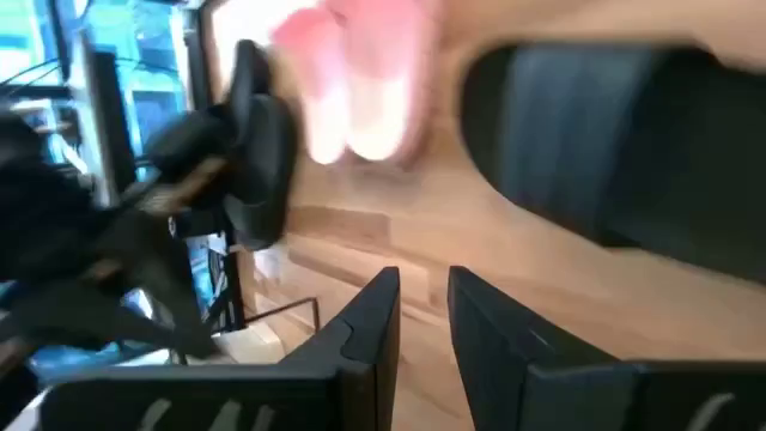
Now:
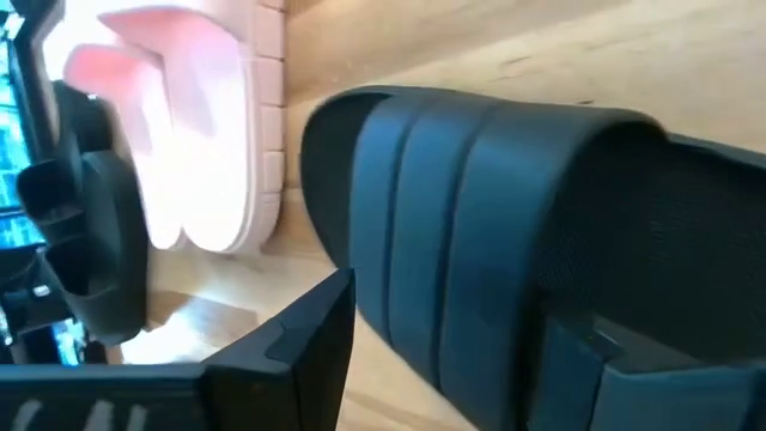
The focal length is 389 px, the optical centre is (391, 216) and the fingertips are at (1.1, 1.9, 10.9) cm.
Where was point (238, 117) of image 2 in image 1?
[404, 61]
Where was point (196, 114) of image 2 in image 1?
[366, 61]
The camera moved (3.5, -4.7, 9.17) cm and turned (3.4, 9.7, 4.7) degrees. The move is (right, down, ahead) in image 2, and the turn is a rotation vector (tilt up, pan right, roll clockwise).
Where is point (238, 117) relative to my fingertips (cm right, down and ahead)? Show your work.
In image 1: (404, 61)
Lens distortion: small
With the camera's turn undone = (404, 61) rotated by (-3.4, -9.7, -4.7) degrees = (327, 88)
Parallax in x = 327 - 238 = 89 px
Pixels from centre = 327 - 391 = -64 px
Depth = (focal length · move right - pixels from centre · move ahead) / parallax = (389 · 3.5 - (-64) · 9.17) / 89 = (1361.5 - (-586.88)) / 89 = 1948.38 / 89 = 21.9 cm
Right of the camera = (x - centre x) · depth / focal length = (238 - 391) · 21.9 / 389 = -8.6 cm
Down from the camera = (y - centre y) · depth / focal length = (117 - 216) · 21.9 / 389 = -5.6 cm
Offset = (right, down, depth) - fingertips = (-8.6, -5.6, 21.9) - (1.1, 1.9, 10.9) = (-9.7, -7.5, 11.0) cm
Would closing now pinch that exact spot? no
